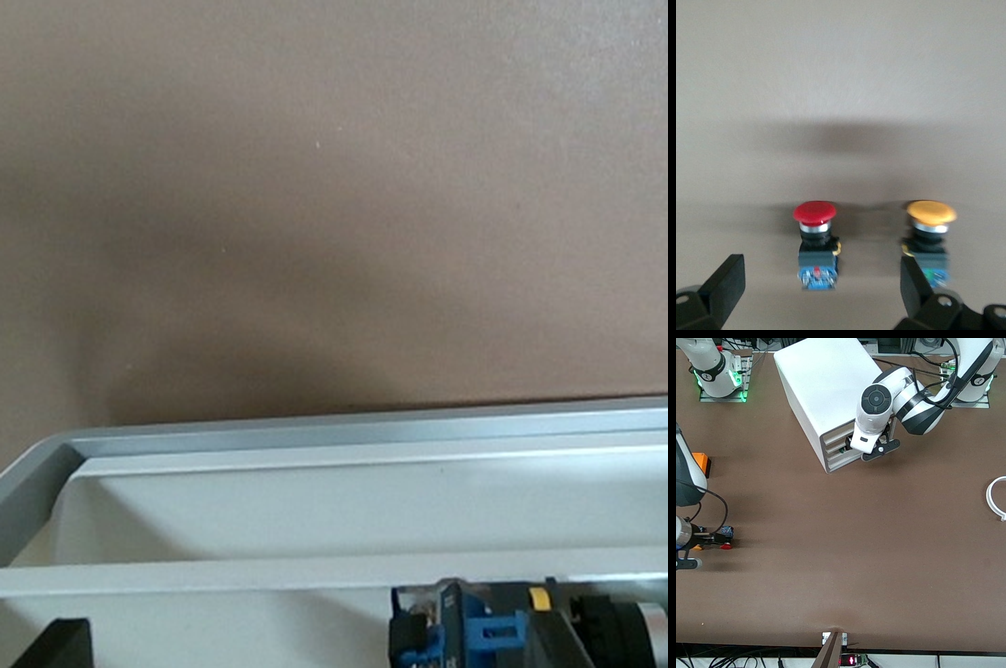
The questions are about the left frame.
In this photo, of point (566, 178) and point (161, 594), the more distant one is point (566, 178).
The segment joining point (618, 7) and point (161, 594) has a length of 213 millimetres.
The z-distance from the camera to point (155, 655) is 201 millimetres.
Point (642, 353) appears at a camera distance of 250 millimetres.
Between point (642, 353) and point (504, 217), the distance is 68 millimetres.
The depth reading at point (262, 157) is 249 millimetres.
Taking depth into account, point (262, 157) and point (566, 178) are 99 millimetres apart.
